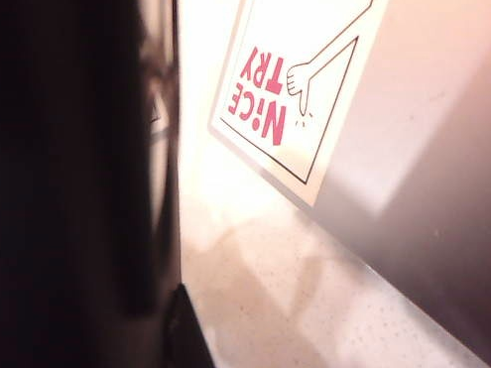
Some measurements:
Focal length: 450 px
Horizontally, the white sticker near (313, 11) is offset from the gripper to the right.
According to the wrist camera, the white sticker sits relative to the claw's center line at 2.7 centimeters up.
